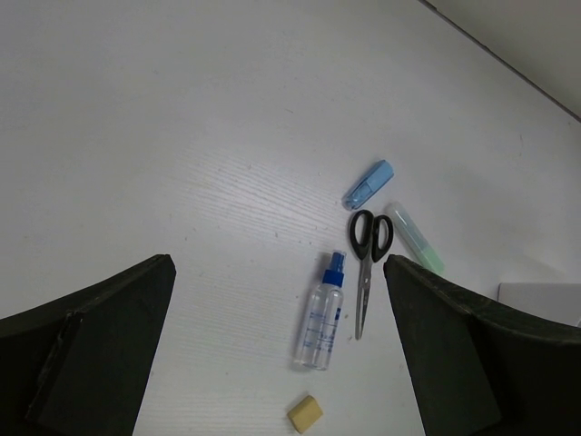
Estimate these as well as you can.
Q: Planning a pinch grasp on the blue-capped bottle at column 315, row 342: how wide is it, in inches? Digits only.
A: 1.5
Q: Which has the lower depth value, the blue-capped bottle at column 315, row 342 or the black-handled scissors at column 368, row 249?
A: blue-capped bottle
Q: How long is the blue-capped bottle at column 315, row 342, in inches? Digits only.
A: 5.0
